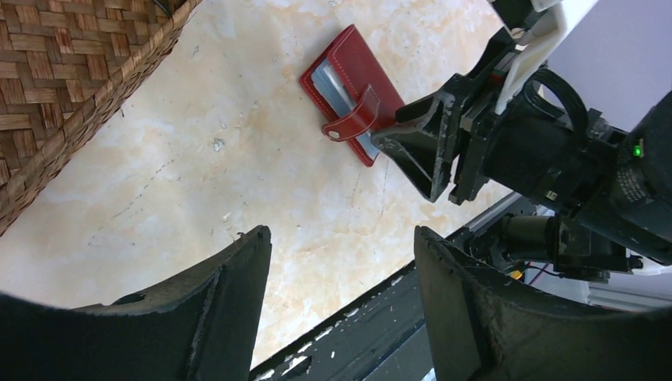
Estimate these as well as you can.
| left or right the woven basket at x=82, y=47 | left |
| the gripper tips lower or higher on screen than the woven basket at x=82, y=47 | lower |
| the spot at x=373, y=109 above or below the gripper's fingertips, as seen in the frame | above |
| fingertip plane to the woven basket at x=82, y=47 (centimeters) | 10.4 |
